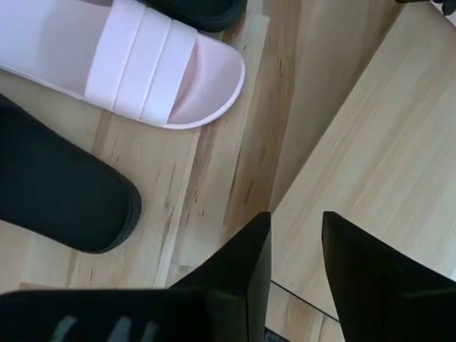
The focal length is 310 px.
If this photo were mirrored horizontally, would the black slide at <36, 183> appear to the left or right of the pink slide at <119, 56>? right
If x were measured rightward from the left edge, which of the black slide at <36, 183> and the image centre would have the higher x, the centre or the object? the centre
